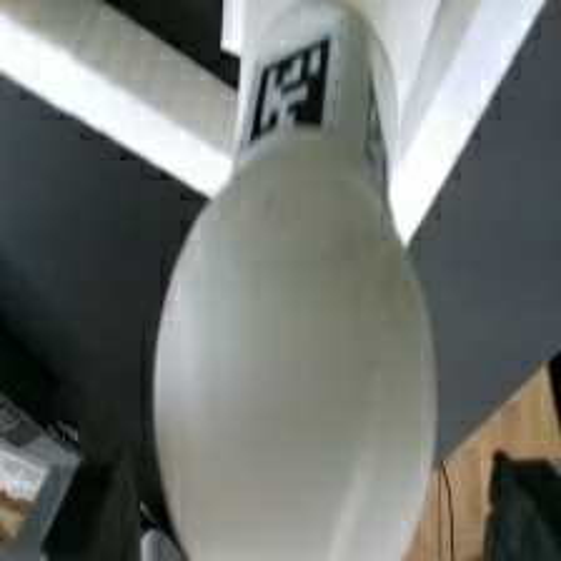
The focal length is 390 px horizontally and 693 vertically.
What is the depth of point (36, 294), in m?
0.322
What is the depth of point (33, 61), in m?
0.183
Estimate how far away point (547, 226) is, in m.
0.231
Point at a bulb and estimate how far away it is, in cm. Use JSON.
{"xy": [289, 326], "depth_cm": 6.7}
